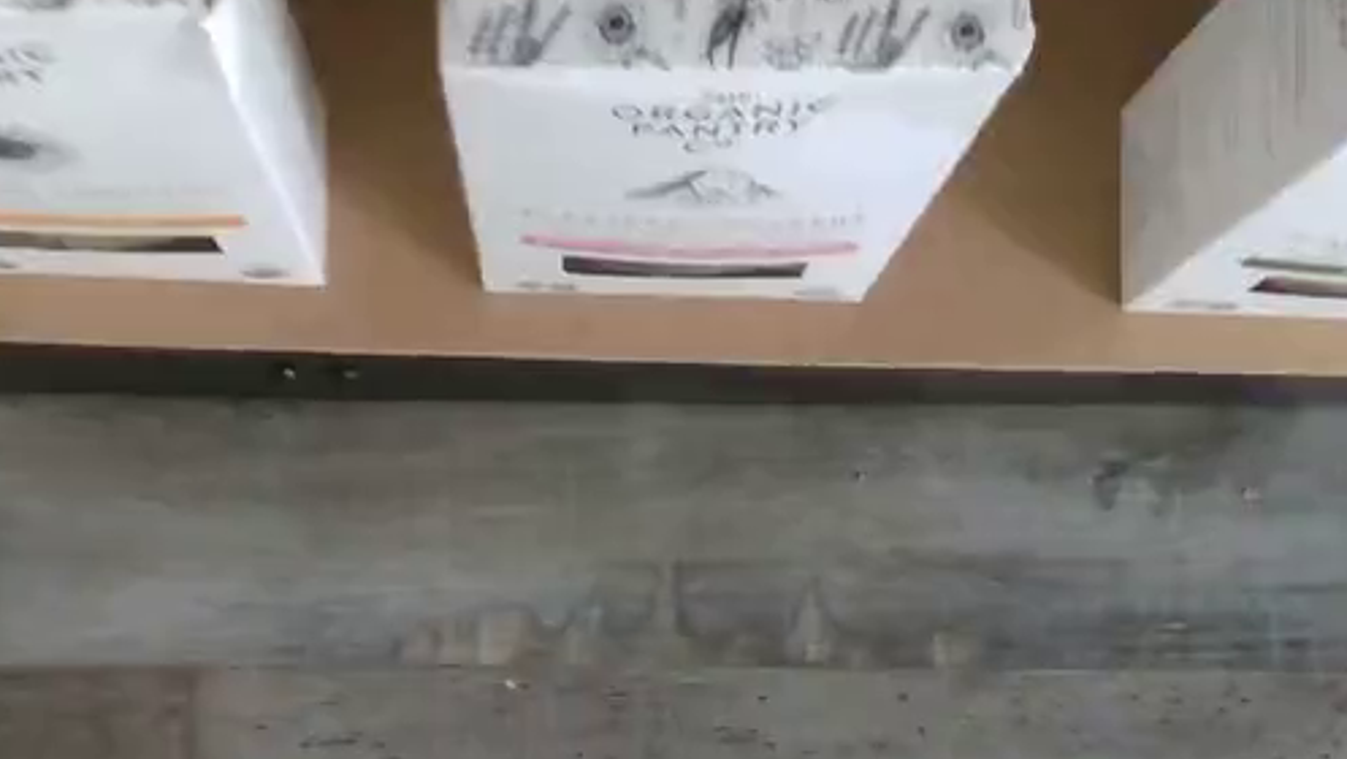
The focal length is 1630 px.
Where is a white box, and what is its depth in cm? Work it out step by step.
Position in the image: (724, 98)
Opposite edges: (448, 92), (1004, 92)
Apparent size = 1004 − 448 = 556 px
True size ≈ 11.7 cm
Depth = focal length × true size ÷ apparent size = 1630 × 11.7 ÷ 556 = 34.3 cm
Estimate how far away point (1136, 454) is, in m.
0.580
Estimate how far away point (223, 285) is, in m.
0.510
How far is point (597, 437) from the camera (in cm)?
58.0
